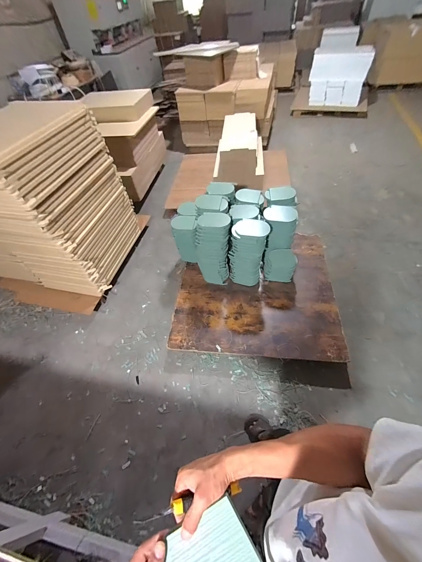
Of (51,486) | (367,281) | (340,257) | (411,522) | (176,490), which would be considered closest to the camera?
(411,522)

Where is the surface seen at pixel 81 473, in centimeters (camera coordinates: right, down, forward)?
(-70.5, 105.1, 125.5)

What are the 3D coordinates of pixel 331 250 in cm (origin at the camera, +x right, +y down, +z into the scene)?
(120.0, -30.7, 225.7)

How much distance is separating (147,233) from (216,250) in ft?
3.868

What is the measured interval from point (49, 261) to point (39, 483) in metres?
1.302

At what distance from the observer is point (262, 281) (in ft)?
5.961

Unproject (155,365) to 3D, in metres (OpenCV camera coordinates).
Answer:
(-0.383, 0.587, 1.598)

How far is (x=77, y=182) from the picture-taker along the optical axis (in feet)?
4.860

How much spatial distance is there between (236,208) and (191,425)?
4.694ft

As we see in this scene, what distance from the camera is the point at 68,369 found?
161.7cm

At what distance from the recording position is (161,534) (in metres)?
0.363

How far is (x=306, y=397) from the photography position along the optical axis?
141.7cm

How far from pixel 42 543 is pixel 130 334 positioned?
42.00 inches

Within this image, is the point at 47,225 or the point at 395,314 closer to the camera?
the point at 47,225

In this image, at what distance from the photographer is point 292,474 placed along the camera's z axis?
0.376m

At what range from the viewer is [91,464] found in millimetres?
1276

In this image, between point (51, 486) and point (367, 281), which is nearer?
point (51, 486)

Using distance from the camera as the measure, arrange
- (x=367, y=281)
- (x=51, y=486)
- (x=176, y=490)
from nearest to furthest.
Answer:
(x=176, y=490) < (x=51, y=486) < (x=367, y=281)

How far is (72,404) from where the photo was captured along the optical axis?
57.83 inches

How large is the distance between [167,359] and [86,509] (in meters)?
0.823

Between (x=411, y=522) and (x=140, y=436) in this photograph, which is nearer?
(x=411, y=522)

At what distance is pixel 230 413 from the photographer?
1407 millimetres

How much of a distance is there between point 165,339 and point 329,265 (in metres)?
1.700
